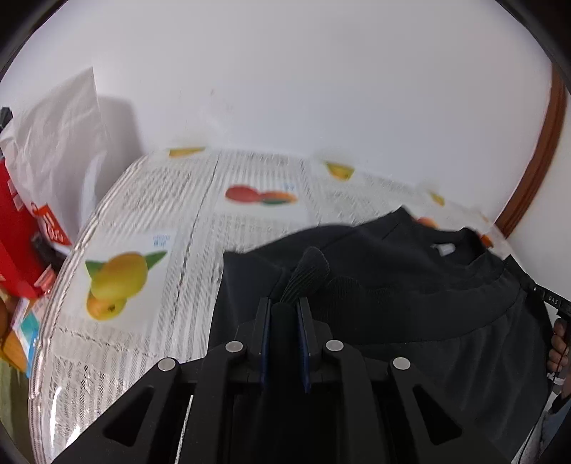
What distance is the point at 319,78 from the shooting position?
24.6cm

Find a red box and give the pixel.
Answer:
(18, 250)

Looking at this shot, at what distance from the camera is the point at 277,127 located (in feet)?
0.99

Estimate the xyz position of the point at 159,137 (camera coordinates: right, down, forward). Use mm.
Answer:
(-201, -176, 283)

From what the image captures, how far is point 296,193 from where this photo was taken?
253 mm

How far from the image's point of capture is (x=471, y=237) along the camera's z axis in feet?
0.84

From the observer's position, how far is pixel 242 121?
0.29m

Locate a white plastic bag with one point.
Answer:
(61, 143)

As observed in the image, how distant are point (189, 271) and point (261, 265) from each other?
0.06 meters

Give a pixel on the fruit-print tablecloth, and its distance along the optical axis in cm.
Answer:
[150, 221], 18.1 cm

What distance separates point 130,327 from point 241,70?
32.4 centimetres

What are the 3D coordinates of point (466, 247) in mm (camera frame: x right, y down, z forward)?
(288, 3, 253)

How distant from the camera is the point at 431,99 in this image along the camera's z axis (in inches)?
9.91

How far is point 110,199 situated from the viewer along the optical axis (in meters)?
0.19

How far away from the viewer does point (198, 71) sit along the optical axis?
8.64 inches

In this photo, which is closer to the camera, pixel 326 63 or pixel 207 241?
pixel 207 241

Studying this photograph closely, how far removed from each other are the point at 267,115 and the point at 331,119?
0.10m

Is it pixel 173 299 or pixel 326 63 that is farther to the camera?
pixel 326 63

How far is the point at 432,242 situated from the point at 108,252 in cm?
34.7

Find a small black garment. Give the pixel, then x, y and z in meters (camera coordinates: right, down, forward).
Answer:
(410,286), at (0.116, 0.036, 0.171)

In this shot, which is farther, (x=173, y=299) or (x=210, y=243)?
(x=210, y=243)
